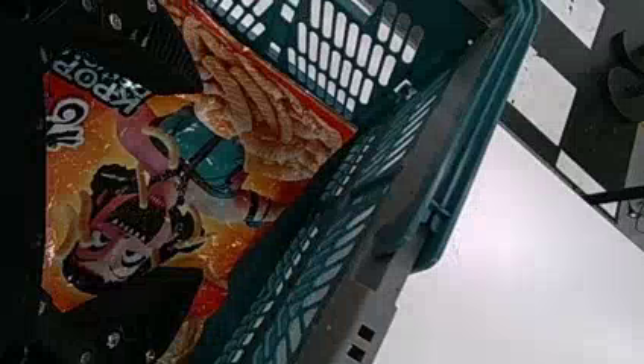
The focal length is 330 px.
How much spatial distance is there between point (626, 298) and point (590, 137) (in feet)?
5.47

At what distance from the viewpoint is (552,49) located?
1.67 metres

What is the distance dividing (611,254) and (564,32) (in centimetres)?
191.5

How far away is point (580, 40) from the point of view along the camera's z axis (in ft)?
5.85

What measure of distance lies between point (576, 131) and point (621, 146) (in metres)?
0.34

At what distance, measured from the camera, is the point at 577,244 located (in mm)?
338

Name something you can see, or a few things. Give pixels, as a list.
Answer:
- cartoon-printed orange bag [137,220]

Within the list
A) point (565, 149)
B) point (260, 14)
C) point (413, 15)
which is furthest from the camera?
point (565, 149)

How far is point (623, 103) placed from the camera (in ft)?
5.66

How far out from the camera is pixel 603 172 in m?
1.60

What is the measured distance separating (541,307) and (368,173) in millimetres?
247

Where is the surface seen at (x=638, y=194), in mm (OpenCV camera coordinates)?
(1226, 56, 1266)

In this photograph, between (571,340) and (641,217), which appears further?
(641,217)

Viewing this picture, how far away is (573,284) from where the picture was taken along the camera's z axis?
0.32 metres

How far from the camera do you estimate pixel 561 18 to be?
176.1cm

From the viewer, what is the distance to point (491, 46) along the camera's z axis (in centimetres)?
13.5

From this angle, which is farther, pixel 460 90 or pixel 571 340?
pixel 571 340

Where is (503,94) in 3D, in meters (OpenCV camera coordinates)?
(0.066, -0.032, 0.120)
